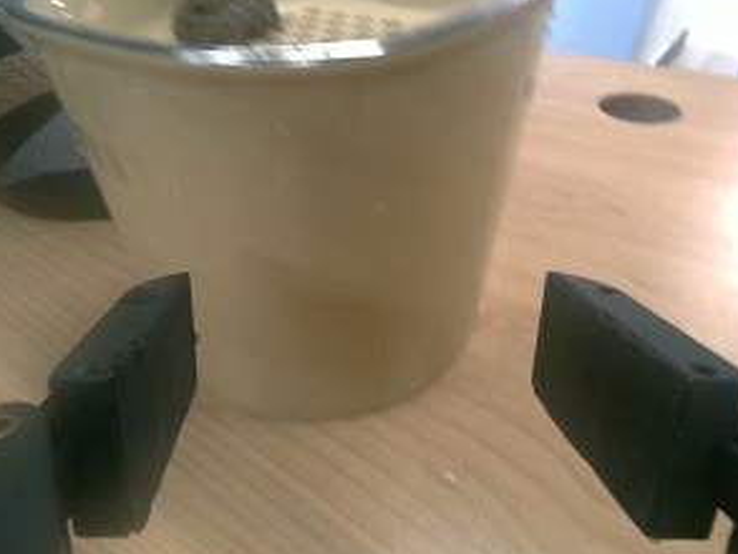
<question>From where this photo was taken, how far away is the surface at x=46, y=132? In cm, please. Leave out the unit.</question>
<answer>27.3</answer>
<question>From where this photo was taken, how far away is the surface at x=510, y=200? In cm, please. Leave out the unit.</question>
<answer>29.7</answer>
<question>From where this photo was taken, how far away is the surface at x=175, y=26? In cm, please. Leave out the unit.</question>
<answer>19.0</answer>
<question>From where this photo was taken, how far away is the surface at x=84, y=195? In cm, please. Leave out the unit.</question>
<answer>28.2</answer>
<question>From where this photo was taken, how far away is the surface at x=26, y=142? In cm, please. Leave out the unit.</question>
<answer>27.6</answer>
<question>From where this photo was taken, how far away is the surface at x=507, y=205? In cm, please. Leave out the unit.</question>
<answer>29.4</answer>
